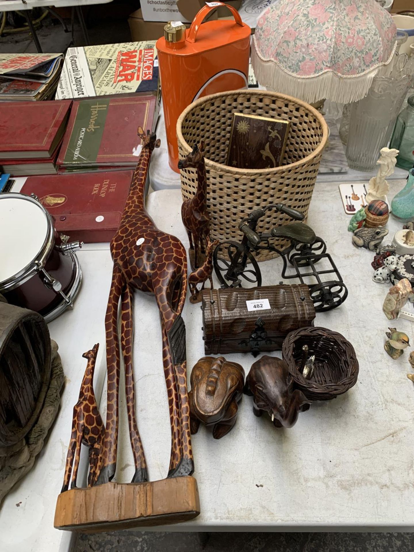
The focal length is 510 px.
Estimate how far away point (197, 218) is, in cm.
77.8
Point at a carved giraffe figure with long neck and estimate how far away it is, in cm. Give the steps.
Location: (168, 287)
Edges: (141, 130), (146, 478)
Apparent size = √((146 − 141)² + (478 − 130)²) = 348 px
True size ≈ 52.5 cm
Distance = focal length × true size / apparent size = 510 × 52.5 / 348 = 76.9 cm
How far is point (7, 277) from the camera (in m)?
0.712
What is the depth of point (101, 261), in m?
0.931
